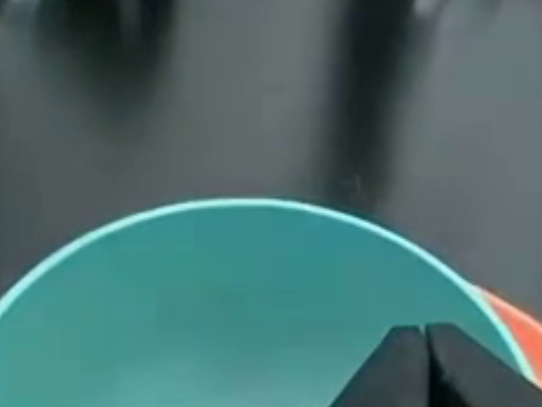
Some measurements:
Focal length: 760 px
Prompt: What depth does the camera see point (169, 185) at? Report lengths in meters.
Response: 0.369

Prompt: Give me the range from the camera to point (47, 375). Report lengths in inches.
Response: 8.4

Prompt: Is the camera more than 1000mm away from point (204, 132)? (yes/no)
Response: No.

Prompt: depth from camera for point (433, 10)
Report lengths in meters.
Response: 0.528

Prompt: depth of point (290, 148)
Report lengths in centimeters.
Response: 39.9

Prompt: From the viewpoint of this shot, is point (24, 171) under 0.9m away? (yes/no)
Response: Yes.

